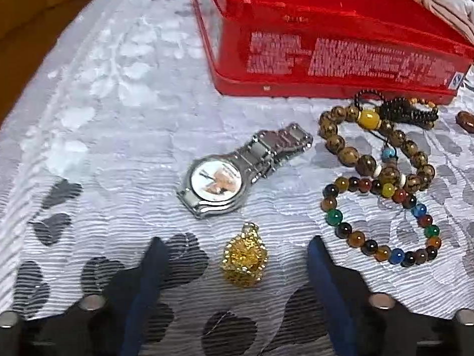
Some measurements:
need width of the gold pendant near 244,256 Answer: My estimate is 1.9 centimeters.
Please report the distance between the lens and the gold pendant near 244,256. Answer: Depth: 12.5 centimeters.
